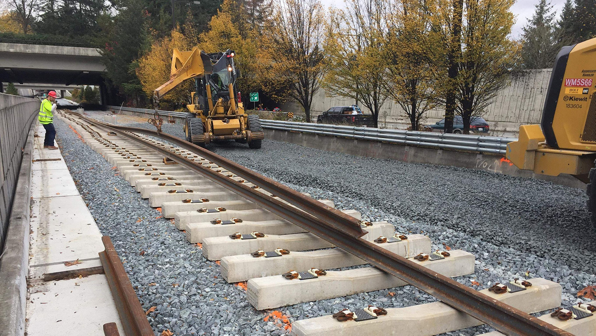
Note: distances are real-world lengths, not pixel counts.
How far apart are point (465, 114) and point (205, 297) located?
1342cm

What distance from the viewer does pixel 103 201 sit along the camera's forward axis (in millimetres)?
6035

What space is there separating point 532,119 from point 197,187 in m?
26.8

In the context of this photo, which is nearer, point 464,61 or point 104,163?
point 104,163

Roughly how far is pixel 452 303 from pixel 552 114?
387cm

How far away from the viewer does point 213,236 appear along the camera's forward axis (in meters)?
4.24

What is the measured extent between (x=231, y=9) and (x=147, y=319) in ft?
110

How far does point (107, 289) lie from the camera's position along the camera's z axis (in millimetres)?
3229

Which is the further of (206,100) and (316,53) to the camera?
(316,53)

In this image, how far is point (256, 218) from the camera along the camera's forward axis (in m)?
4.87

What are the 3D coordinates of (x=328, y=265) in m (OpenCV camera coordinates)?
(0.27, 0.89, 3.62)

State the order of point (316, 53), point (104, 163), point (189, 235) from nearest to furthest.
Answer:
1. point (189, 235)
2. point (104, 163)
3. point (316, 53)

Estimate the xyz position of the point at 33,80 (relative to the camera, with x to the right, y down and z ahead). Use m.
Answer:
(-43.11, -14.16, 64.62)

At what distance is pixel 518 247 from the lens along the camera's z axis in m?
4.63

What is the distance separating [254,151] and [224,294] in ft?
33.9

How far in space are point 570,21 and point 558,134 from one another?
4703 centimetres

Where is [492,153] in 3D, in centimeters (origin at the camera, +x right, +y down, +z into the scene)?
(448, -33, 912)

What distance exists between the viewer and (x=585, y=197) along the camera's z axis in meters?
7.01

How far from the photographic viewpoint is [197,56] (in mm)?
12539

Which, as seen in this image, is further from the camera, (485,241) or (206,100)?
(206,100)

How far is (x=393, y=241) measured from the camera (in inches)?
156

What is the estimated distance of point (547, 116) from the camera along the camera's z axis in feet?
17.9

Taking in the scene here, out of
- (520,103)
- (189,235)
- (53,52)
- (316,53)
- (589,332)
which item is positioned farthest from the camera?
(53,52)
